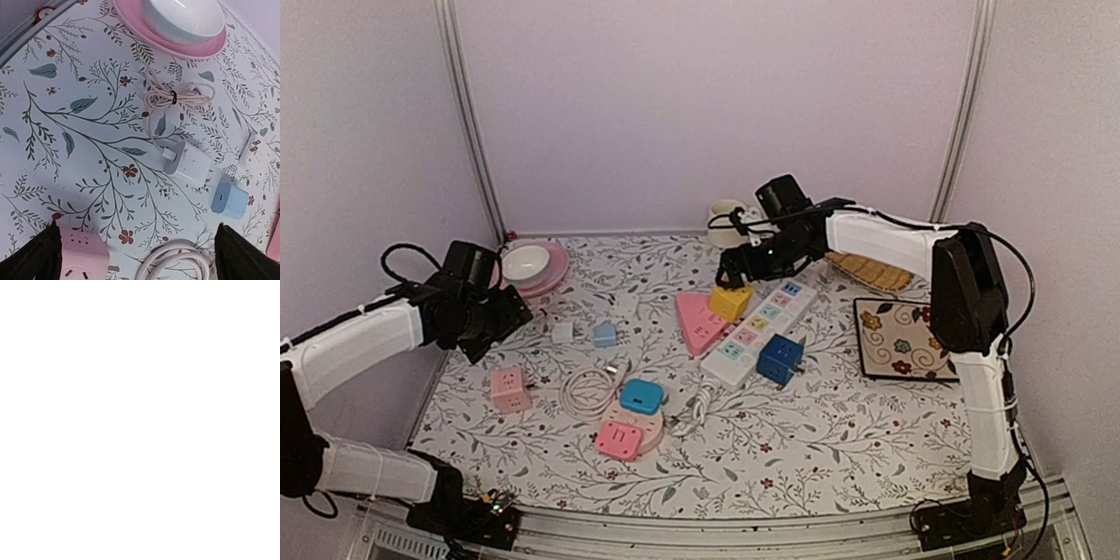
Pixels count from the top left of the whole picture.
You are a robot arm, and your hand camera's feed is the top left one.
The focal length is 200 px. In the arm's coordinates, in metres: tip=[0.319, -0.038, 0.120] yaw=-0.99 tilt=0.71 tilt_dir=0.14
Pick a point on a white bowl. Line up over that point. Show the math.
White bowl: pixel (183, 17)
Going straight down, the gripper lands at: (100, 205)
Error right in the picture ≈ 0.100 m
Error up in the picture ≈ 0.251 m
Picture right, in the arm's axes = (cos(yaw), sin(yaw)) = (cos(-0.99), sin(-0.99)) = (0.549, -0.836)
Picture up, in the arm's axes = (-sin(yaw), cos(yaw)) = (0.836, 0.549)
Move = error right × picture right + error up × picture up = 0.100 × (0.549, -0.836) + 0.251 × (0.836, 0.549) = (0.265, 0.054) m
New position = tip + move = (0.319, -0.038) + (0.265, 0.054) = (0.584, 0.016) m
Distance to move = √(0.265² + 0.054²) = 0.270 m
Already lined up (within 0.02 m)? 0.270 ≥ 0.02, so no
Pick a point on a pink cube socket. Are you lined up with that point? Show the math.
Pink cube socket: pixel (84, 256)
Going straight down, the gripper lands at: (100, 205)
Error right in the picture ≈ -0.024 m
Error up in the picture ≈ -0.033 m
Picture right, in the arm's axes = (cos(yaw), sin(yaw)) = (cos(-0.99), sin(-0.99)) = (0.549, -0.836)
Picture up, in the arm's axes = (-sin(yaw), cos(yaw)) = (0.836, 0.549)
Move = error right × picture right + error up × picture up = -0.024 × (0.549, -0.836) + (-0.033) × (0.836, 0.549) = (-0.041, 0.002) m
New position = tip + move = (0.319, -0.038) + (-0.041, 0.002) = (0.278, -0.036) m
Distance to move = √((-0.041)² + 0.002²) = 0.041 m
Lined up (within 0.02 m)? 0.041 ≥ 0.02, so no
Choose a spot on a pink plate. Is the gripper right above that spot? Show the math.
Pink plate: pixel (212, 46)
Going straight down, the gripper lands at: (100, 205)
Error right in the picture ≈ 0.151 m
Error up in the picture ≈ 0.218 m
Picture right, in the arm's axes = (cos(yaw), sin(yaw)) = (cos(-0.99), sin(-0.99)) = (0.549, -0.836)
Picture up, in the arm's axes = (-sin(yaw), cos(yaw)) = (0.836, 0.549)
Move = error right × picture right + error up × picture up = 0.151 × (0.549, -0.836) + 0.218 × (0.836, 0.549) = (0.265, -0.007) m
New position = tip + move = (0.319, -0.038) + (0.265, -0.007) = (0.584, -0.045) m
Distance to move = √(0.265² + (-0.007)²) = 0.265 m
Lined up (within 0.02 m)? 0.265 ≥ 0.02, so no
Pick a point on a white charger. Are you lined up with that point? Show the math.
White charger: pixel (189, 165)
Going straight down, the gripper lands at: (100, 205)
Error right in the picture ≈ 0.091 m
Error up in the picture ≈ 0.043 m
Picture right, in the arm's axes = (cos(yaw), sin(yaw)) = (cos(-0.99), sin(-0.99)) = (0.549, -0.836)
Picture up, in the arm's axes = (-sin(yaw), cos(yaw)) = (0.836, 0.549)
Move = error right × picture right + error up × picture up = 0.091 × (0.549, -0.836) + 0.043 × (0.836, 0.549) = (0.086, -0.052) m
New position = tip + move = (0.319, -0.038) + (0.086, -0.052) = (0.405, -0.090) m
Distance to move = √(0.086² + (-0.052)²) = 0.100 m
Lined up (within 0.02 m)? 0.100 ≥ 0.02, so no
